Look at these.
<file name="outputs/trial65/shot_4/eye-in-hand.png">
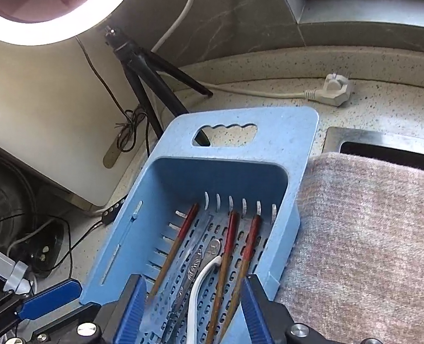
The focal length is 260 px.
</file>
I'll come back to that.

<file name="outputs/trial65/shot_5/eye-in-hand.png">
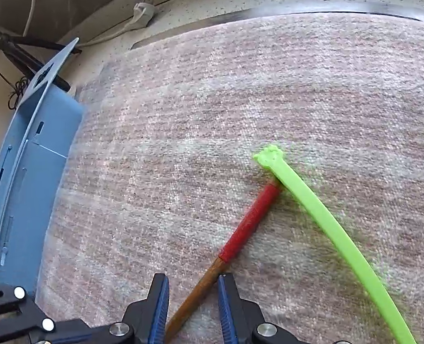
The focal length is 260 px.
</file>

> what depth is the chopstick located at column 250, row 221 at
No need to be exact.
12 cm.
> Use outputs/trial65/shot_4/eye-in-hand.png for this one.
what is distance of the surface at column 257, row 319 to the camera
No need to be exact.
8 cm.
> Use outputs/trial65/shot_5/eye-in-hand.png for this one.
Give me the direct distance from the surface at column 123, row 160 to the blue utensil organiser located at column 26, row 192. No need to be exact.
13 cm.
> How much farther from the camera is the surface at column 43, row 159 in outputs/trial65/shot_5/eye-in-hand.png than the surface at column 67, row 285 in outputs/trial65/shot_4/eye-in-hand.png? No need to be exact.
7 cm.
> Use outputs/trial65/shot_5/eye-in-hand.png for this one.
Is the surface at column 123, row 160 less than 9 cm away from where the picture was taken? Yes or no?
No.
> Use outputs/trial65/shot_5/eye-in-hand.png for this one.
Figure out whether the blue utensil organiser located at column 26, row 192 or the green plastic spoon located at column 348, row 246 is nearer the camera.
The green plastic spoon.
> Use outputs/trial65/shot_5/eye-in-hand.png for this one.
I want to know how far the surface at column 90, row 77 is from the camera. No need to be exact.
37 cm.
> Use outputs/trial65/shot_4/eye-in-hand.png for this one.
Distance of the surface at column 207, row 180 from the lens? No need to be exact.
27 cm.
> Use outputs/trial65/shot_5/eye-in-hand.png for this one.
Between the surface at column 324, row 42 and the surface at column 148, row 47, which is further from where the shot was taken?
The surface at column 148, row 47.
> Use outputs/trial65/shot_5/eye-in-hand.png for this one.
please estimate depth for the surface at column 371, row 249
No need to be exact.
9 cm.
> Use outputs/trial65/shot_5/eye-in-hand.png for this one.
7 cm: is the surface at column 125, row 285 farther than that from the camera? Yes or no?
Yes.
